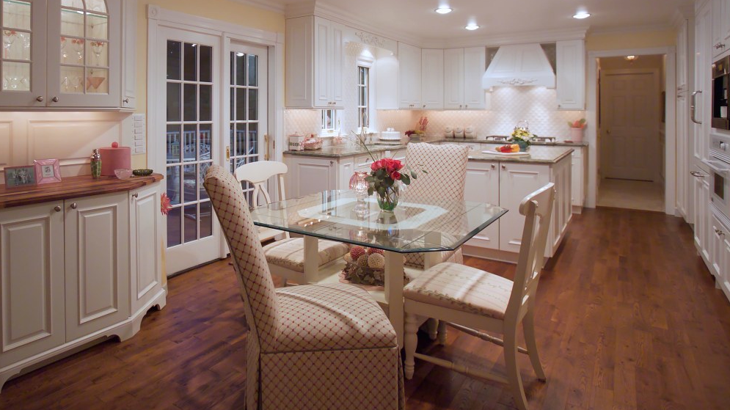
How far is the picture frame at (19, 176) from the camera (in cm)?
261.7
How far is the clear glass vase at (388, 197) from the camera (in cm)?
258.2
